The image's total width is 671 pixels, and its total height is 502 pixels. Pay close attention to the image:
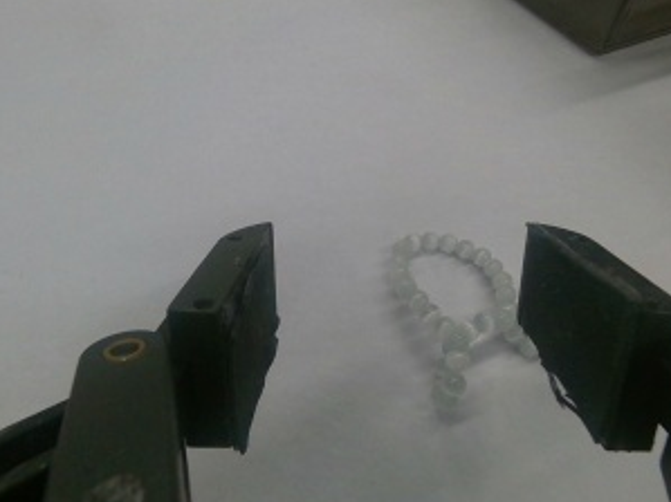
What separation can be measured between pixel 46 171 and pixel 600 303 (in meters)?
0.183

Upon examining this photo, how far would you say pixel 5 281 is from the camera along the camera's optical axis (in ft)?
0.485

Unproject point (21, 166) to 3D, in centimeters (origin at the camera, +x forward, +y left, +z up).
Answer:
(18.0, 11.5, 3.1)

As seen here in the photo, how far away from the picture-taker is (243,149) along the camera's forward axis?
0.185m

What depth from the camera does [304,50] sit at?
9.00 inches

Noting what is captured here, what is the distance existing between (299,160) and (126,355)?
12.3 centimetres

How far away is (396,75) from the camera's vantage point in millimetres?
215

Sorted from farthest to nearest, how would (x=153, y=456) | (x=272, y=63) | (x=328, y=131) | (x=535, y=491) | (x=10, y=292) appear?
(x=272, y=63), (x=328, y=131), (x=10, y=292), (x=535, y=491), (x=153, y=456)

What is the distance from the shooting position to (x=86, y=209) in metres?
0.166

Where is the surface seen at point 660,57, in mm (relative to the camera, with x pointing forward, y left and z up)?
(227, -156, 93)

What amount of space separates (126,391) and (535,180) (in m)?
0.156

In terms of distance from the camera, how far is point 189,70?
218 millimetres

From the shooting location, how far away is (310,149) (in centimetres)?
18.5

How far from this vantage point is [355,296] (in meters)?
0.143

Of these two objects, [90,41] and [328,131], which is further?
[90,41]

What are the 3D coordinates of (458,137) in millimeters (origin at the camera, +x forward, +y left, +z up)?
(188, -48, 44)

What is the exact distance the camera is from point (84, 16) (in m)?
0.249

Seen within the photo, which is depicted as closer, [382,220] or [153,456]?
[153,456]

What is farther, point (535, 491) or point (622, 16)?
point (622, 16)

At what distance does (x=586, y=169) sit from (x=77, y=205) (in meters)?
0.182

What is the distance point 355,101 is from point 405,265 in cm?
8.7

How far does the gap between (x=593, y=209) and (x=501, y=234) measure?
3.6 centimetres

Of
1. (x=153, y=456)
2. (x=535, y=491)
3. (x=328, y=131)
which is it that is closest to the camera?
(x=153, y=456)
